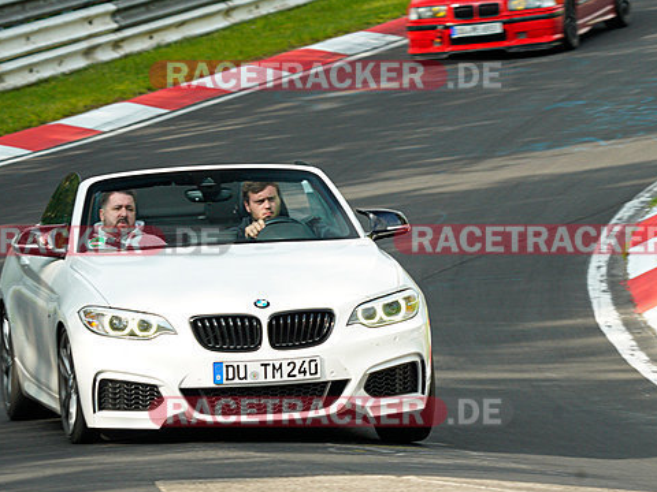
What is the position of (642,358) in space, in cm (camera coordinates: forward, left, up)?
(1989, -194, -70)

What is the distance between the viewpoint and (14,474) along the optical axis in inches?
565

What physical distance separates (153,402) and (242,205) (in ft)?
9.99

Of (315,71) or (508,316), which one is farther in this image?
(315,71)

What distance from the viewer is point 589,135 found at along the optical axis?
32.3 m

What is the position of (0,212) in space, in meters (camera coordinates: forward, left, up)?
(29.62, 3.02, 0.31)

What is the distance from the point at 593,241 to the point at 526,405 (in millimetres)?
7774

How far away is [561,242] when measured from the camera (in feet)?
85.0

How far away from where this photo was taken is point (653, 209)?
26743 mm

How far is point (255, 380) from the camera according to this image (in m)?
15.4

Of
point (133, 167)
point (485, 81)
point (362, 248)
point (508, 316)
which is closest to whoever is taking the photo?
point (362, 248)

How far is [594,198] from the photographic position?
1104 inches

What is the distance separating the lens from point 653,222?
25960mm

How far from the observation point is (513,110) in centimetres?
3495

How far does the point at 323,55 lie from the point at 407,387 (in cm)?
2643

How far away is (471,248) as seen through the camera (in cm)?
2610

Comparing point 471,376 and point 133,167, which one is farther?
point 133,167

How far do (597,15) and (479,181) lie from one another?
11.9 m

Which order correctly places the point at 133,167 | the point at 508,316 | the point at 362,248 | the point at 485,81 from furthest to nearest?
the point at 485,81
the point at 133,167
the point at 508,316
the point at 362,248

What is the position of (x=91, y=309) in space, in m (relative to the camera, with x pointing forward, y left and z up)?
(15.79, 1.17, -0.31)

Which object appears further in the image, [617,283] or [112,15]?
[112,15]

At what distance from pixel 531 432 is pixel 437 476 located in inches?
131

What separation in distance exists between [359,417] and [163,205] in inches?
118
